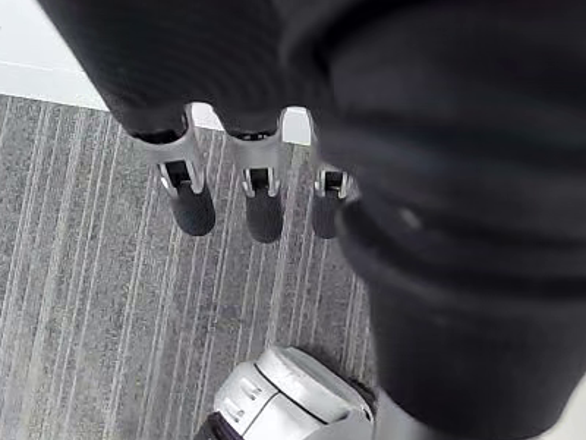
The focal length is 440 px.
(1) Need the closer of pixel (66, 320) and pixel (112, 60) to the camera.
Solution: Pixel (112, 60)
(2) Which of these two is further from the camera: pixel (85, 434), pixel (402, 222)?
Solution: Pixel (85, 434)
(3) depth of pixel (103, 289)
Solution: 61.9 centimeters
